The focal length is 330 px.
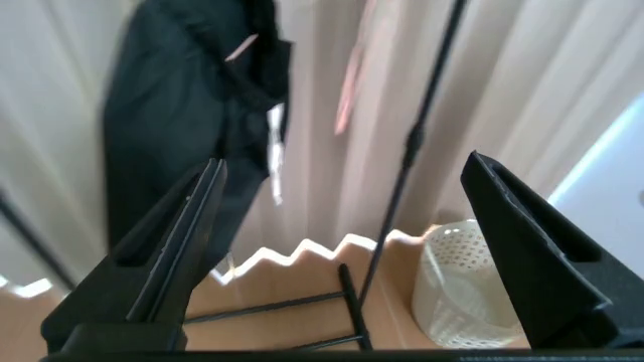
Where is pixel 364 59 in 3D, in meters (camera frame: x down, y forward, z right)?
(-0.300, 0.818, 0.110)

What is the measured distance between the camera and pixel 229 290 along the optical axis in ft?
4.17

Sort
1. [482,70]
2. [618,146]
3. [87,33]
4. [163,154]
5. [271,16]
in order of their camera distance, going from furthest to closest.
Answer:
[618,146], [482,70], [87,33], [271,16], [163,154]

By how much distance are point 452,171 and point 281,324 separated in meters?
0.83

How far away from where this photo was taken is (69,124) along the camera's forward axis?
2.518 feet

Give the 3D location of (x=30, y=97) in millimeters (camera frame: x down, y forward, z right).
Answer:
(-181, 709, -630)

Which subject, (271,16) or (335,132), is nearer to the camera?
(271,16)

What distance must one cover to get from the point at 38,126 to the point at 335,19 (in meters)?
0.73

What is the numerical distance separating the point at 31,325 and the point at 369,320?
1.19 m

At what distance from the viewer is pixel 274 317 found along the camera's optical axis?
120.5 centimetres

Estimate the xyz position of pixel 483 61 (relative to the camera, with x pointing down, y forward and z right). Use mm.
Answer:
(-314, 869, 432)

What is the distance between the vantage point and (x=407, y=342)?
1168mm

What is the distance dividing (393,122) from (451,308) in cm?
57.1

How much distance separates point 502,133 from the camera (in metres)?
1.09

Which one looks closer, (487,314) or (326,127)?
(326,127)

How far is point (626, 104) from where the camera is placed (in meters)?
1.06

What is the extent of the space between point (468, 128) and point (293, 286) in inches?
33.87

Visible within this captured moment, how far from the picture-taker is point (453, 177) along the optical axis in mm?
1221

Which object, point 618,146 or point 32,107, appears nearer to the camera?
point 32,107

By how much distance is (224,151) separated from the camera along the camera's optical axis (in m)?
0.45

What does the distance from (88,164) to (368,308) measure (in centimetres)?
103.6

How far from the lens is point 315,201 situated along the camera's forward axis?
1.21m

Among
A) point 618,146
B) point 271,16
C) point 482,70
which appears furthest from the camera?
point 618,146
